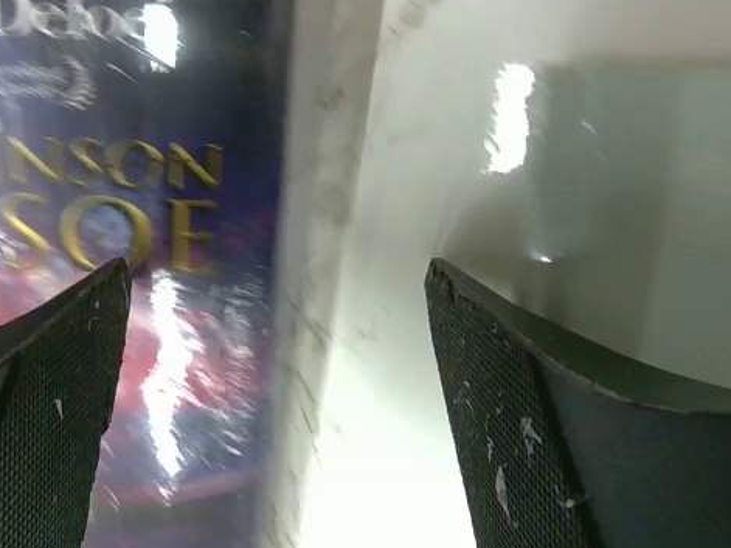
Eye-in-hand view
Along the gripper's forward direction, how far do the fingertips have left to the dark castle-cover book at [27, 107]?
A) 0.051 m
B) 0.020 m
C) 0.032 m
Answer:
C
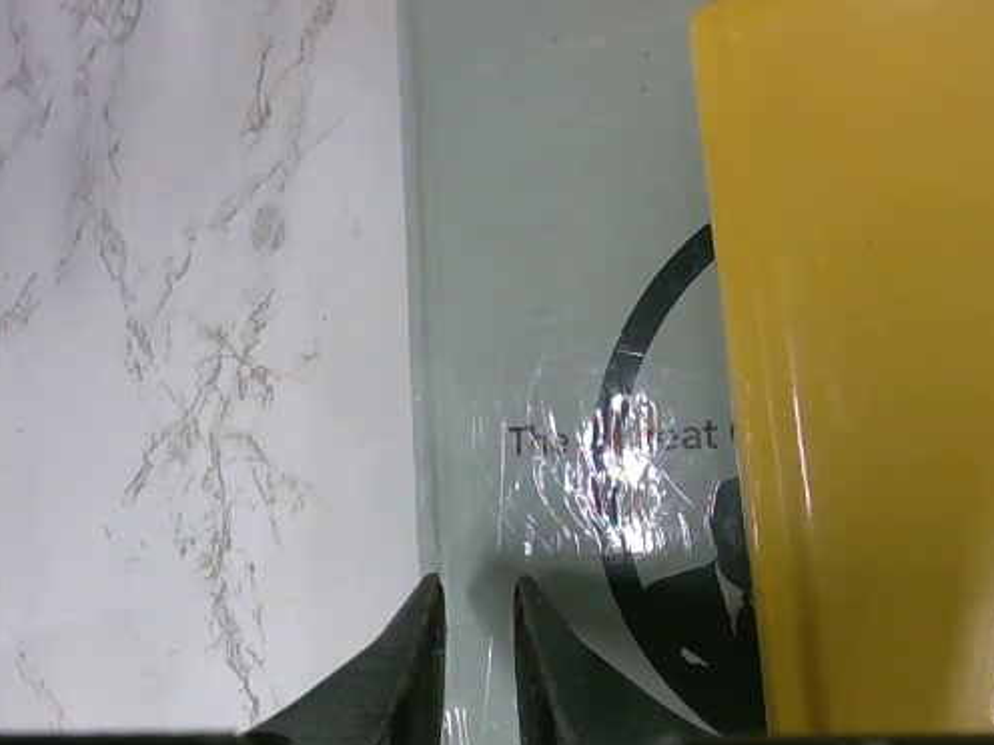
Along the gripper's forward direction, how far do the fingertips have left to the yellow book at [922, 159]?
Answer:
0.019 m
